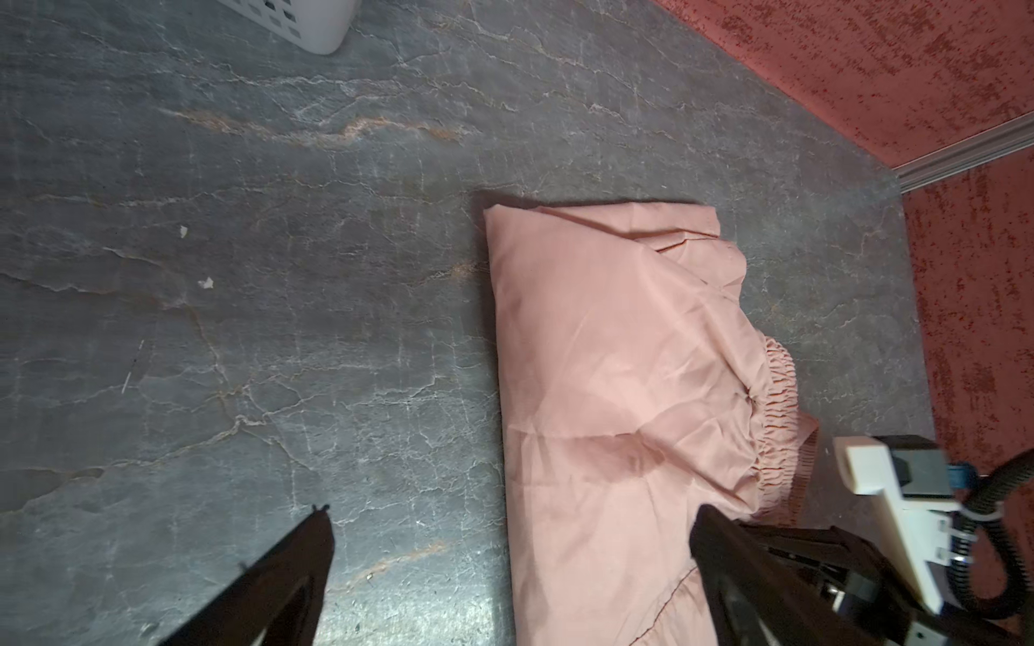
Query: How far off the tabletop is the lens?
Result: 24.4 centimeters
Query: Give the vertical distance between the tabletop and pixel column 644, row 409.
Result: 4.3 centimeters
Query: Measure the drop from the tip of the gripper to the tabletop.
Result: 15.0 centimeters
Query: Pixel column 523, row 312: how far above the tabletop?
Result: 4.3 centimeters
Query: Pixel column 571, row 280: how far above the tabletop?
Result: 5.1 centimeters
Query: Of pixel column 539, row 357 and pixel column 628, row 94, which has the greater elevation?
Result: pixel column 539, row 357
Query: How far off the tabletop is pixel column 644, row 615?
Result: 3.9 centimeters
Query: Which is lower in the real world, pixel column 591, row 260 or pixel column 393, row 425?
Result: pixel column 393, row 425
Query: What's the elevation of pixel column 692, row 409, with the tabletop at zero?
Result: 4.2 centimeters
